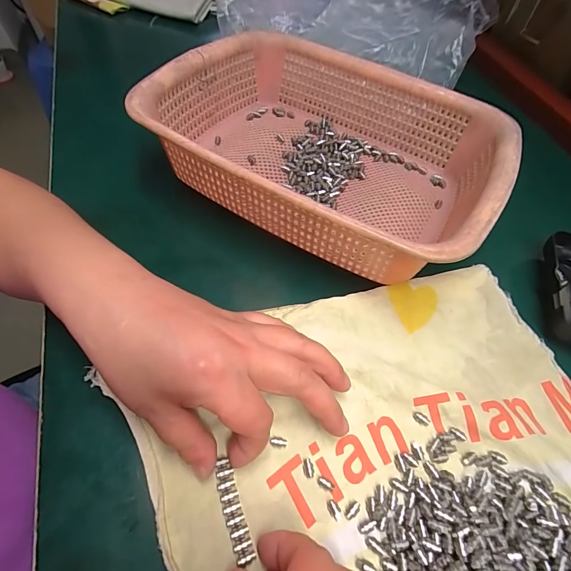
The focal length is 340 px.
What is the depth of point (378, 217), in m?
0.270
